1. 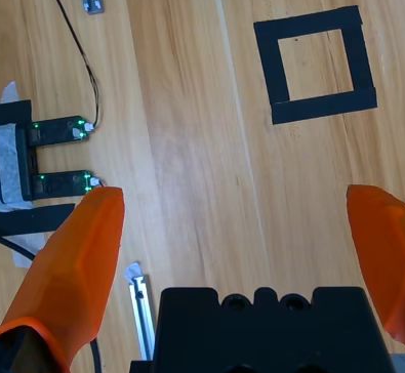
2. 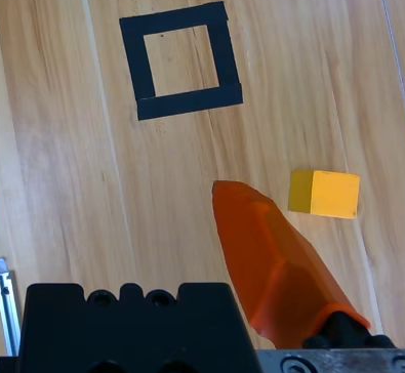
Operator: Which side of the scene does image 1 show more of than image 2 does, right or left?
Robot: left
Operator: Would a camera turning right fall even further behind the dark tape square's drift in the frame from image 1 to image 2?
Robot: yes
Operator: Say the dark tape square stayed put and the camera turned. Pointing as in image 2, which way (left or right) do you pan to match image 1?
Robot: left
